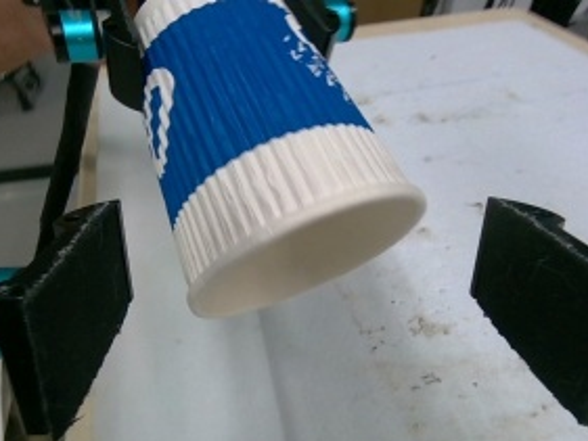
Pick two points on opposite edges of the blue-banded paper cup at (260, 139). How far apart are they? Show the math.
Physical span ~ 5.8 cm
Opposite edges: (155, 166), (360, 115)
Span in pixels = sqrt((360 - 155)**2 + (166 - 115)**2) = 211 px
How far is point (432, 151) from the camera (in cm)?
36.2
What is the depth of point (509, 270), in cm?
9.1
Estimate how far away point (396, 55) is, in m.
0.493
